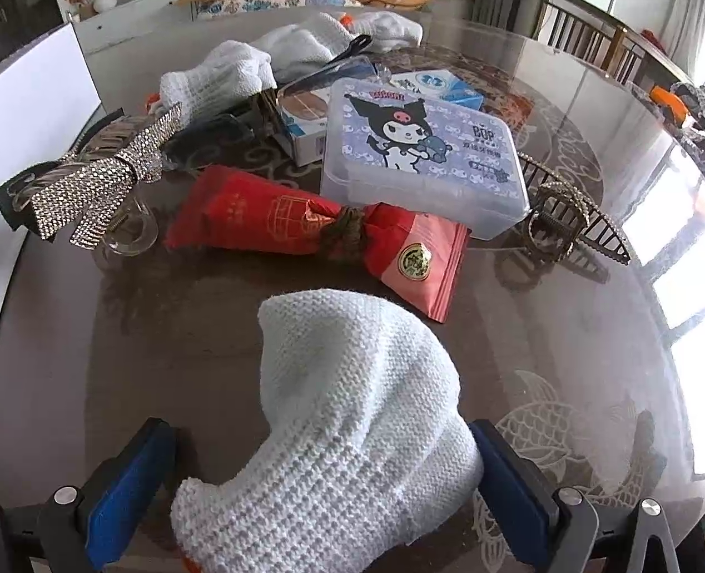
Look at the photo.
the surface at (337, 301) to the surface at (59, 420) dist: 13.3 cm
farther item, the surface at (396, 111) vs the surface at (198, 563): the surface at (396, 111)
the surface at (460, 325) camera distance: 13.9 cm
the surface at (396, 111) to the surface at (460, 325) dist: 9.5 cm
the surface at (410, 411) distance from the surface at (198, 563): 6.4 cm
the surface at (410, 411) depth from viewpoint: 8.2 cm
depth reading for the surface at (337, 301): 8.3 cm
